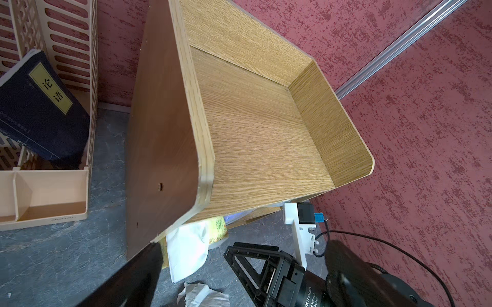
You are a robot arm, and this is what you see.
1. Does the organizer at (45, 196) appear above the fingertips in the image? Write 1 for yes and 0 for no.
1.
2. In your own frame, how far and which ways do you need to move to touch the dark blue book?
Left by 0.349 m, then up by 0.000 m, then forward by 0.233 m.
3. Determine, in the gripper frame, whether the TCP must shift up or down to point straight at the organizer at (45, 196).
Down.
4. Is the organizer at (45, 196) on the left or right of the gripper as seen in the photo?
Left.
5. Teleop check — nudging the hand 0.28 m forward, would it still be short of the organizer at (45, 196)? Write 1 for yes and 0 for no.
0
